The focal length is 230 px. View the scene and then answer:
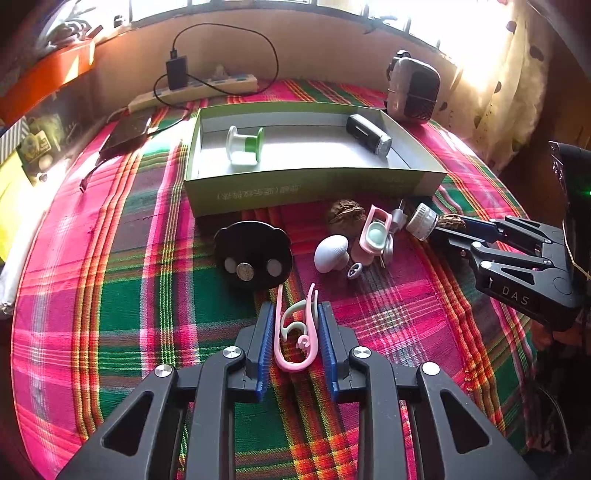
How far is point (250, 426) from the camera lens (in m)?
0.091

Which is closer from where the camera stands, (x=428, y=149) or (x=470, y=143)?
(x=428, y=149)

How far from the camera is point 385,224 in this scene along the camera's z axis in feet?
0.502

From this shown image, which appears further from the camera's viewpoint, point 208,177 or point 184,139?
point 184,139

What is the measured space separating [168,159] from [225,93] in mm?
219

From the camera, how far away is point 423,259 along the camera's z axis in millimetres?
164

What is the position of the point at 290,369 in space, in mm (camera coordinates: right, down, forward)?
(-2, 58, 101)

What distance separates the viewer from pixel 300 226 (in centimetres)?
16.7

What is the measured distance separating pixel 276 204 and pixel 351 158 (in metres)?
0.114

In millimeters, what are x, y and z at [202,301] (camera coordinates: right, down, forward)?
(-56, 31, 128)

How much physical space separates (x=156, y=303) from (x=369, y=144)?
26.4 cm

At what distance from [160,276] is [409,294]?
0.172 m

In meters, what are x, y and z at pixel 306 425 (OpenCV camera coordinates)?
(0.005, 0.091, 0.093)

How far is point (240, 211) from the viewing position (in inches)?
6.67

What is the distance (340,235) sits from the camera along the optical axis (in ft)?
0.505

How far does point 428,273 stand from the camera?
0.515ft

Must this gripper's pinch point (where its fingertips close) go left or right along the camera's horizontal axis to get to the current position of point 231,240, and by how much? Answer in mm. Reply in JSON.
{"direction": "left", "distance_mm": 36}

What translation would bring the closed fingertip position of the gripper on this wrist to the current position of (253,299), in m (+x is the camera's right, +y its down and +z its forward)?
(-0.025, -0.006, 0.002)

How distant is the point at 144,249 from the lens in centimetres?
14.2

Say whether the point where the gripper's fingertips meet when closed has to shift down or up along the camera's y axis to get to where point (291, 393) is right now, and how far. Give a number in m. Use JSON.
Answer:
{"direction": "down", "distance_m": 0.041}

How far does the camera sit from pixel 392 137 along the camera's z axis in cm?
25.6

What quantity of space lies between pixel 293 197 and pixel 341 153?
0.106m

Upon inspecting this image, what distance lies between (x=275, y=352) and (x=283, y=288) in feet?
0.145

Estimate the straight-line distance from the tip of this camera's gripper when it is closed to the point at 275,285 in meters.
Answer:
0.019

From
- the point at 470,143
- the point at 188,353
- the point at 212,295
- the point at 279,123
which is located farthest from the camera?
the point at 470,143

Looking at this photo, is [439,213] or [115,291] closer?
[115,291]

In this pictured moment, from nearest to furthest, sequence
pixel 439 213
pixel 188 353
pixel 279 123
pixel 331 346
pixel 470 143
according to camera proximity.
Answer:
pixel 331 346 < pixel 188 353 < pixel 439 213 < pixel 279 123 < pixel 470 143
